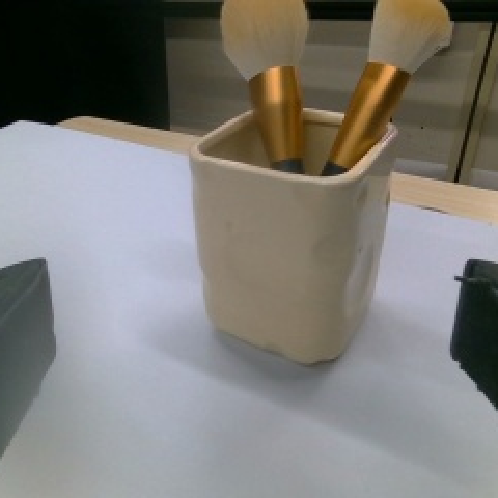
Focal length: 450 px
Q1. If the photo were rotated 180 degrees, which side of the copper ferrule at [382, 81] would the cream square cup be on, right or left?
A1. right

Q2. A guess about which side of the copper ferrule the cream square cup is on turned out incorrect. Which side was guessed, left or right?
A2. right

